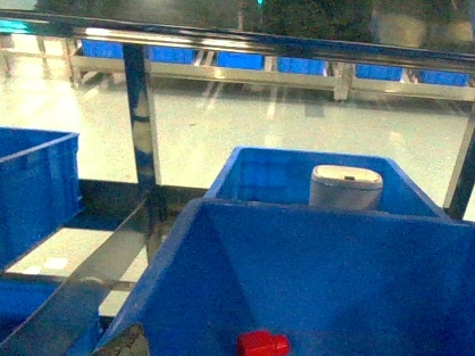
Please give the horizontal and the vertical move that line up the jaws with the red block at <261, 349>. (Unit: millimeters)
56 left, 299 down
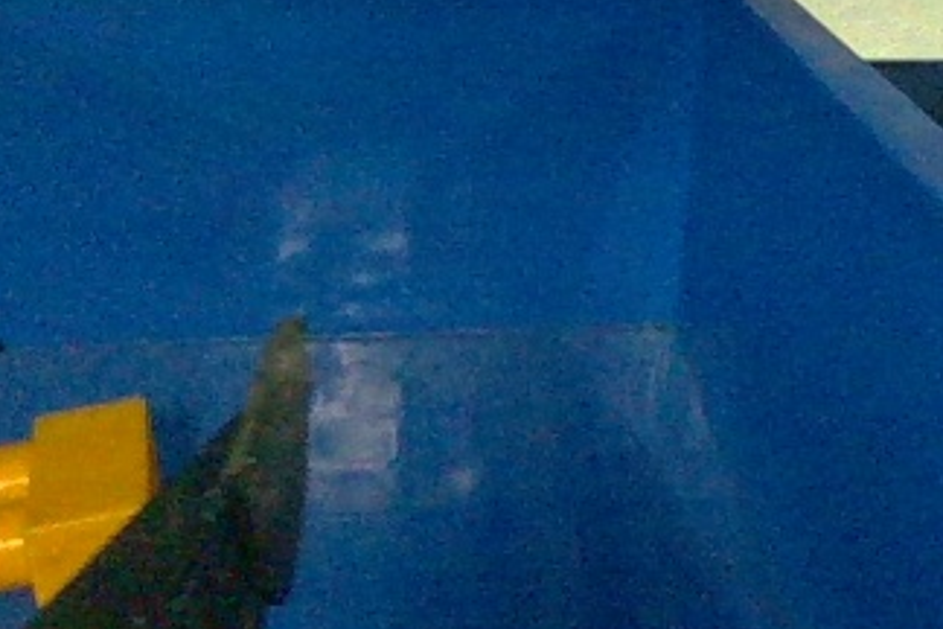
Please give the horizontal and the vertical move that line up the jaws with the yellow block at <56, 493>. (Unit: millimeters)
160 left, 196 down
